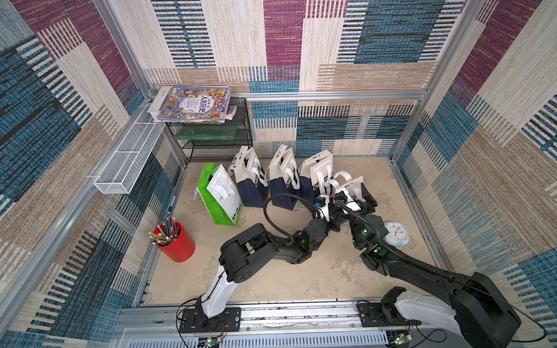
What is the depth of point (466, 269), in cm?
80.1
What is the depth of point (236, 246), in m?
0.544
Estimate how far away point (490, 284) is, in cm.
44.0
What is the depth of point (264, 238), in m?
0.575
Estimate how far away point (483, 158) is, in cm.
72.2
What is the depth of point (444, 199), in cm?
90.6
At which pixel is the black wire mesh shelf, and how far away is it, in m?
(197, 141), 1.159 m
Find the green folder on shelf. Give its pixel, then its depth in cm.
(196, 132), 100.3 cm
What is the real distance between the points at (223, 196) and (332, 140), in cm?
67.6
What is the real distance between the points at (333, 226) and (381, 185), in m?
0.486
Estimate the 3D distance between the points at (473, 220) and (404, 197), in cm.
32.6
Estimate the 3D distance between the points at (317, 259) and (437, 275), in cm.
45.3
